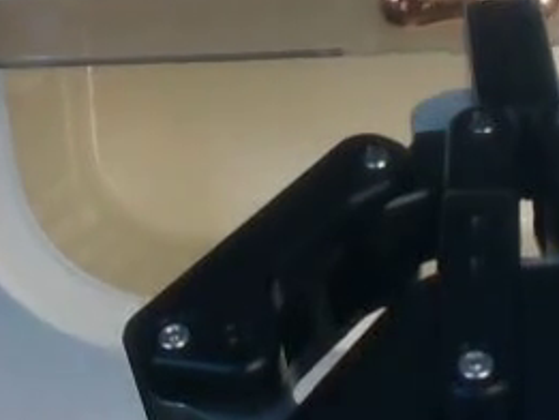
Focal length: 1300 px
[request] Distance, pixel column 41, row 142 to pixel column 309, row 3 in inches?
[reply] 8.9
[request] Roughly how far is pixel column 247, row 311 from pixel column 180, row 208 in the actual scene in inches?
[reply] 17.5
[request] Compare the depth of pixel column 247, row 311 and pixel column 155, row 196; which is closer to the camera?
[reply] pixel column 247, row 311
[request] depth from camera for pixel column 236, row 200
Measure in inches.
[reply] 23.6
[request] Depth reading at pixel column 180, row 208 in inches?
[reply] 23.7
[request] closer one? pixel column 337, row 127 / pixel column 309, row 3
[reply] pixel column 309, row 3
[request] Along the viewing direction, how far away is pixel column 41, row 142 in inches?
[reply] 20.7
